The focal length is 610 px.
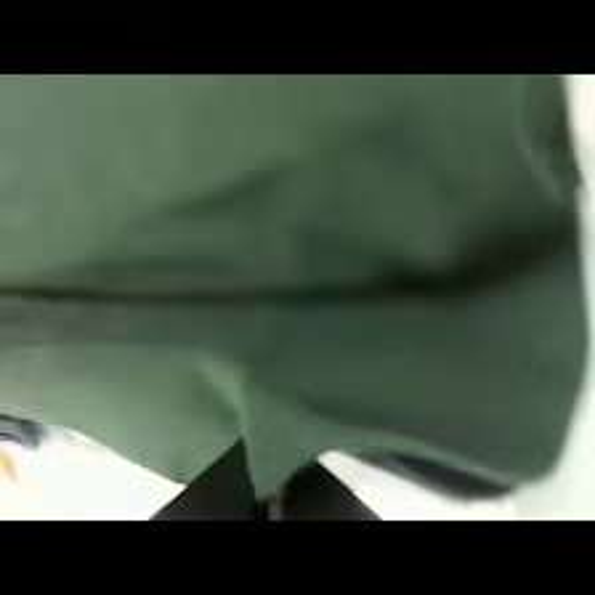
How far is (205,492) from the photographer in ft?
0.468

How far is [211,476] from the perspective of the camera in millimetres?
153
